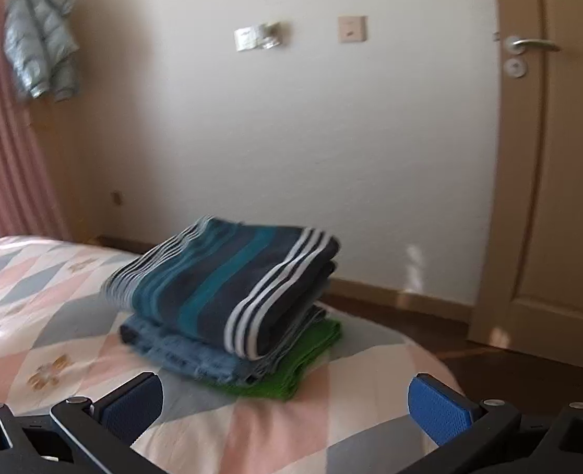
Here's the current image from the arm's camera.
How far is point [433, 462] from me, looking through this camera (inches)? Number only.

2.4

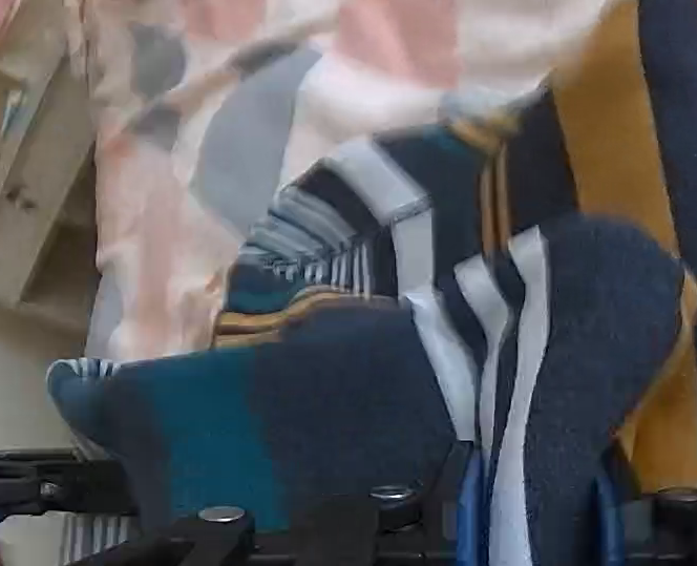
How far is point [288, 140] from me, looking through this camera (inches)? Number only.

17.2

